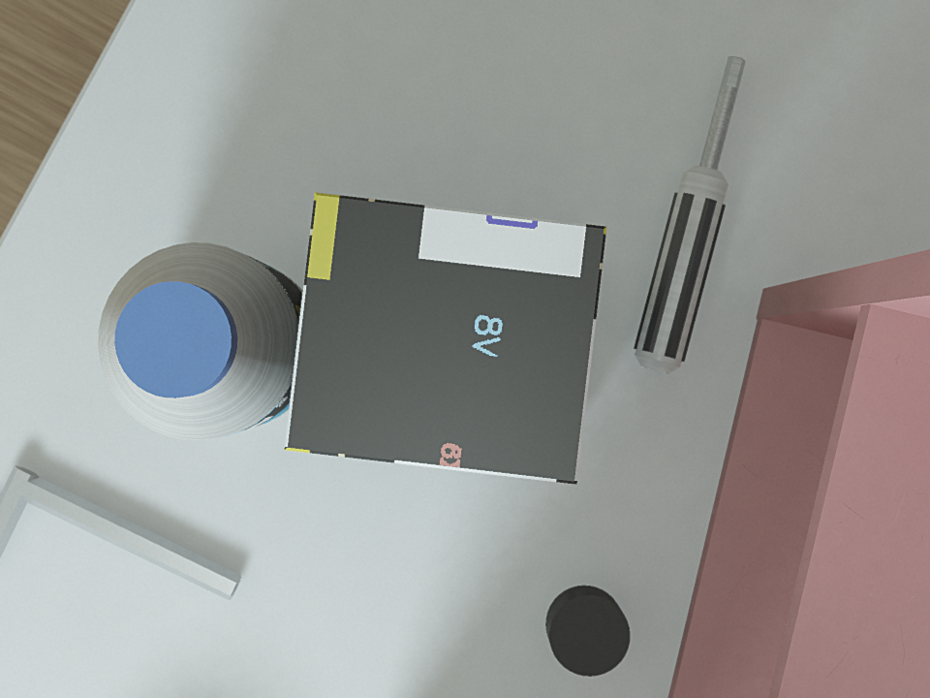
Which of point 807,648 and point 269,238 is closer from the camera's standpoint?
point 807,648

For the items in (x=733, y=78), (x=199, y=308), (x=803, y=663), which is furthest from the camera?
(x=733, y=78)

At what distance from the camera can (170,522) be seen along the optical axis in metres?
0.595

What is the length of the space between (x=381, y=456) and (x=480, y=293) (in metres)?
0.050

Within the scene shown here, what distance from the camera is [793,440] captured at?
0.585m

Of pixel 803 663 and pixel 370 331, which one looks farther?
pixel 370 331

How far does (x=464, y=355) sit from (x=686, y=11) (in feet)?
0.598

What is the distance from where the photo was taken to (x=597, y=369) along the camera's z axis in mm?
595

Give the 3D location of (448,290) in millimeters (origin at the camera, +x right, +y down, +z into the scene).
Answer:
(-4, -16, 475)

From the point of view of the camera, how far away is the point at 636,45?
0.596 metres

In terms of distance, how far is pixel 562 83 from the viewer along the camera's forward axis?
1.955 feet

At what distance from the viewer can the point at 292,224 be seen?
1.954ft

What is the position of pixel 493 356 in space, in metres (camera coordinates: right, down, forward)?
(0.008, 0.002, 0.475)

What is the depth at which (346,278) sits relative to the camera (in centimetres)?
47.5

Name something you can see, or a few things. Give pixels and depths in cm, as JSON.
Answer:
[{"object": "screwdriver", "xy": [688, 243], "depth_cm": 57.9}, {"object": "box", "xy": [446, 338], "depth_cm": 47.5}]

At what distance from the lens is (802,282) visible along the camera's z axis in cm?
52.5

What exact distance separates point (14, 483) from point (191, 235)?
0.100 metres

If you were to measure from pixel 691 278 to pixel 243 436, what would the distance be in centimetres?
15.6
